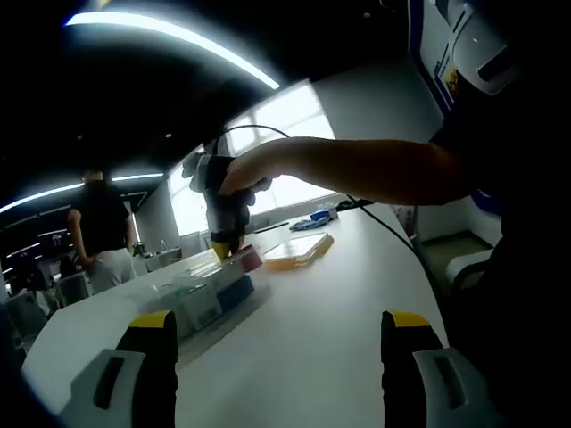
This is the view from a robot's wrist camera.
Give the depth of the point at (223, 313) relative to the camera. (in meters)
0.241 meters.
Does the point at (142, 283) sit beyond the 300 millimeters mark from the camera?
Yes.
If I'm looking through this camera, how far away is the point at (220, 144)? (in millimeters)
2885 millimeters.
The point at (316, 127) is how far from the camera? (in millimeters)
2185 millimeters.
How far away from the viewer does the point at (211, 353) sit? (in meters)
0.154 meters.
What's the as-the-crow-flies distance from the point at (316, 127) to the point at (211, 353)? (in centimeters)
251.8 centimeters.
